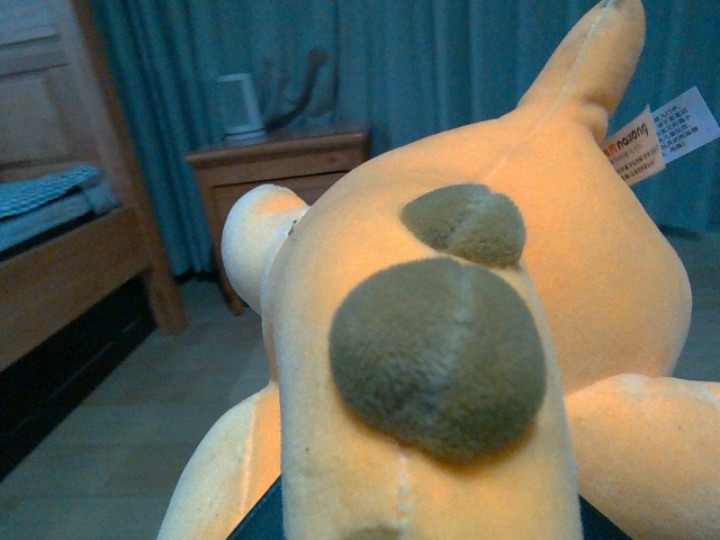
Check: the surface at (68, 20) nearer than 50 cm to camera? no
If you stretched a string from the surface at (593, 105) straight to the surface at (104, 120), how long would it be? 121.0 cm
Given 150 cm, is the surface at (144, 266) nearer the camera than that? yes
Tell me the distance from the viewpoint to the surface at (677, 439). 9.5 cm
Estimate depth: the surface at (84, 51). 101.6 cm
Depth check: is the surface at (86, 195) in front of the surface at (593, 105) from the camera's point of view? no
